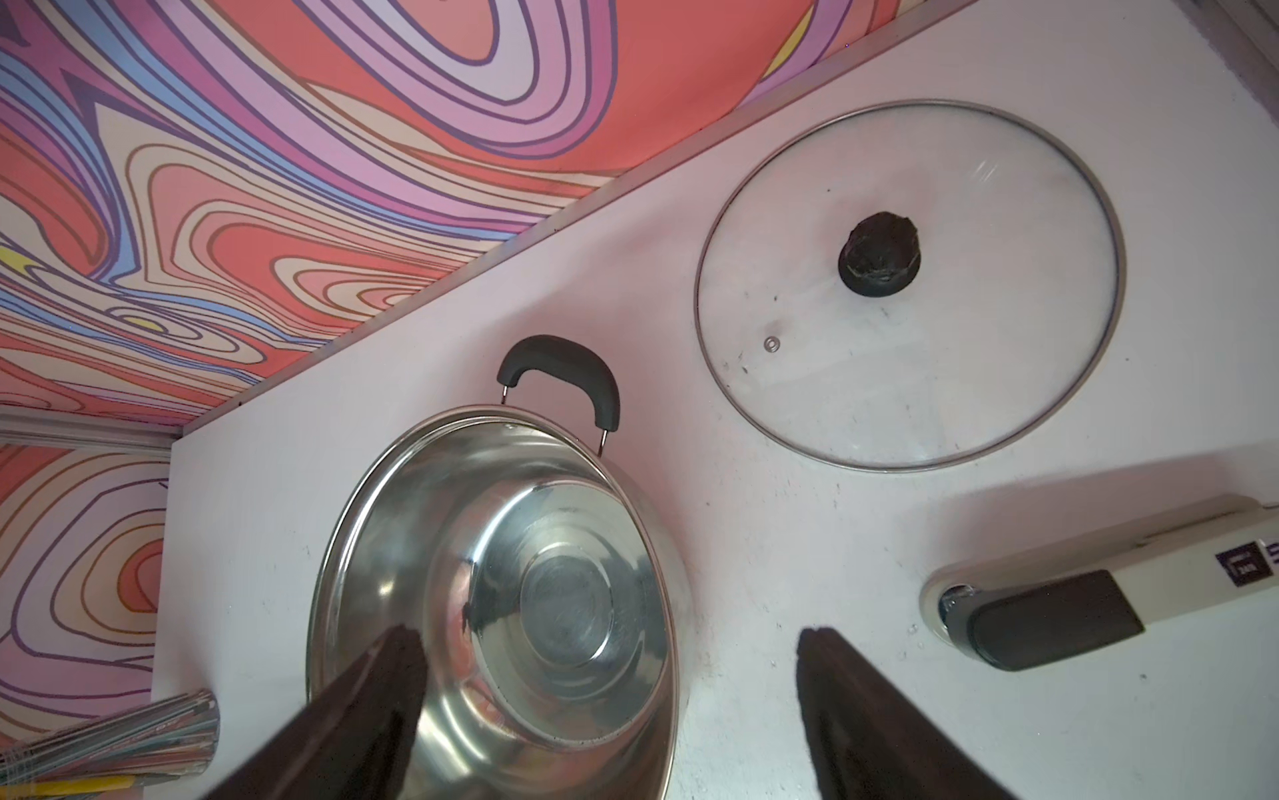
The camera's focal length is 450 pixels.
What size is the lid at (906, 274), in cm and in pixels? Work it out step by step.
Real size: about 25.6 cm
Edges: (881, 107), (936, 466)
Apparent size = sqrt((936 - 881)^2 + (466 - 107)^2) = 363 px
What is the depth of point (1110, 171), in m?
0.277
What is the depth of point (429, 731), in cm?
32.4
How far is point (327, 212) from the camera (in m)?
0.420
